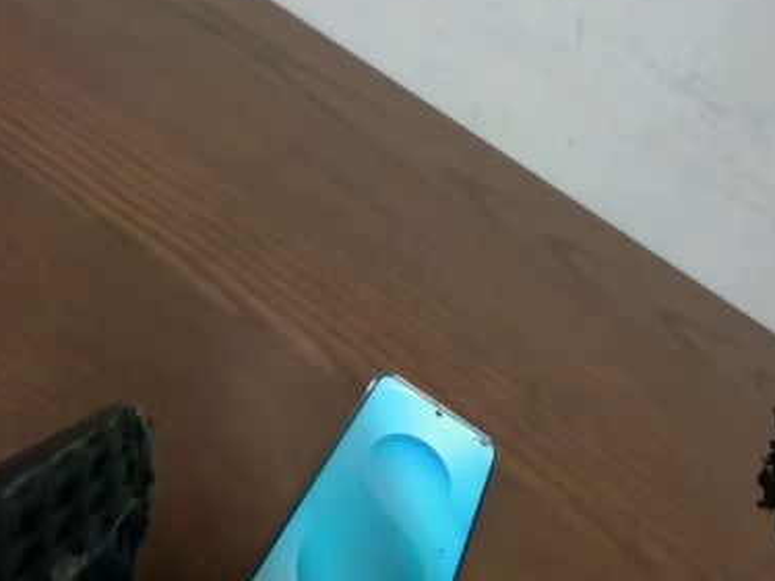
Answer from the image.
The lateral move that lines the hand up with the phone is 3.0cm to the left.
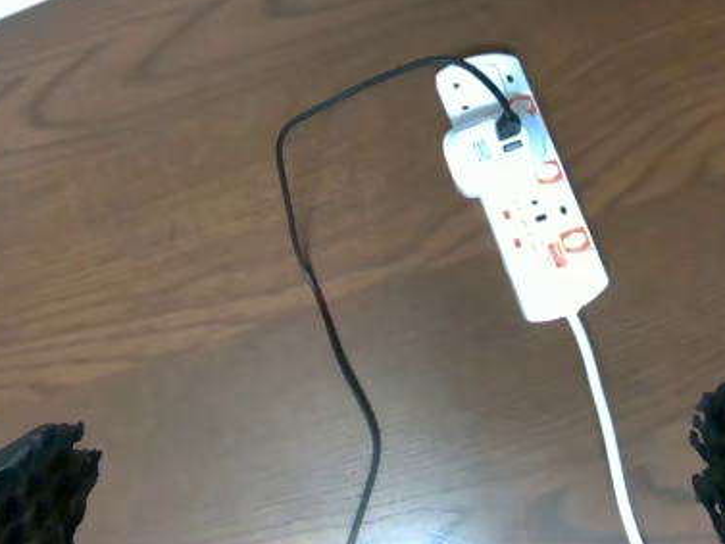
The lateral move that lines the hand up with the white plug block at (516, 179) is 10.7cm to the right.
